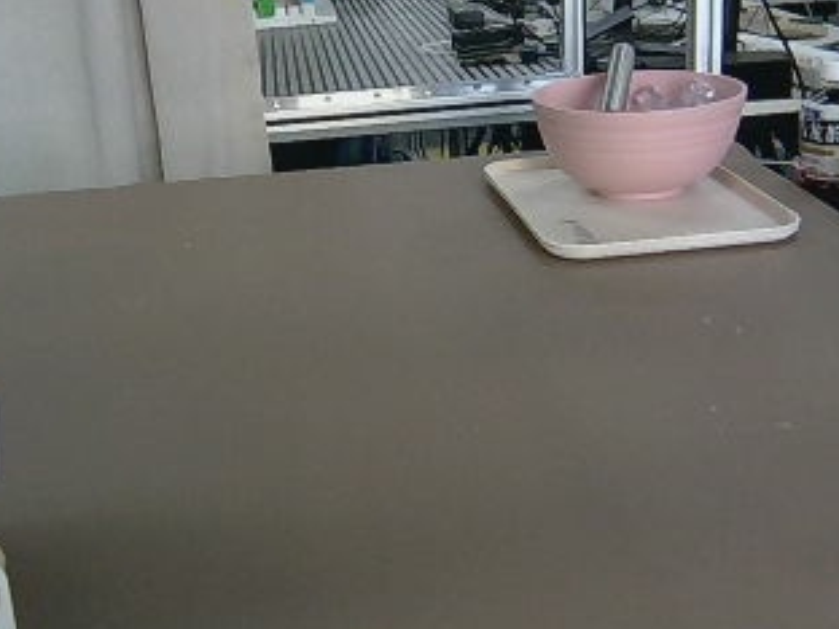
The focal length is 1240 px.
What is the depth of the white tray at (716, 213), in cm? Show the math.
Physical size: about 25.5 cm
Edges: (512, 204), (800, 221)
Size in the image = sqrt((800 - 512)^2 + (221 - 204)^2) = 289 px
Depth = focal length * physical size / size in the image = 1240 * 25.5 / 289 = 109.4 cm
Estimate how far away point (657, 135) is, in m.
1.113
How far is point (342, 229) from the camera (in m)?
1.164
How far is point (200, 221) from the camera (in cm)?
122.2
